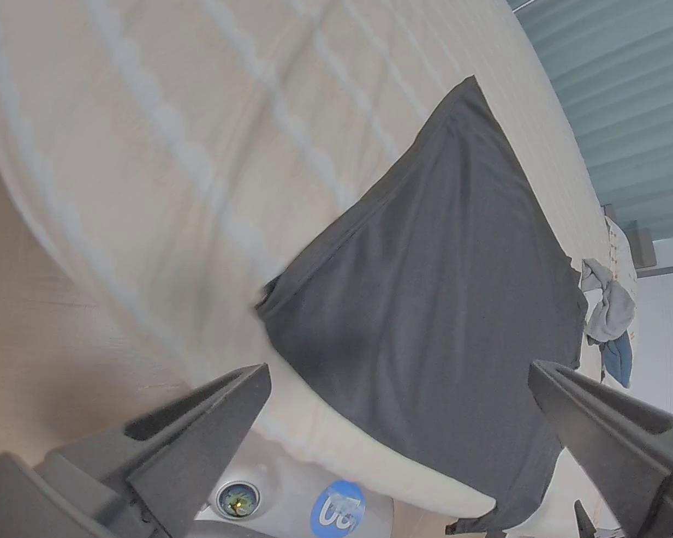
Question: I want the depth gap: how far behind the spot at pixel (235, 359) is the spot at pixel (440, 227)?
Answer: about 8.4 cm

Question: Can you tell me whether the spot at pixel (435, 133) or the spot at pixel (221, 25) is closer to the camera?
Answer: the spot at pixel (221, 25)

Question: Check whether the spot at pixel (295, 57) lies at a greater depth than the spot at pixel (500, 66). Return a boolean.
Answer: false

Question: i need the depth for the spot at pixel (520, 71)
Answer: about 53.6 cm

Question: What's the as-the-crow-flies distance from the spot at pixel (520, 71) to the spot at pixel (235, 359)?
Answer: about 87.3 cm

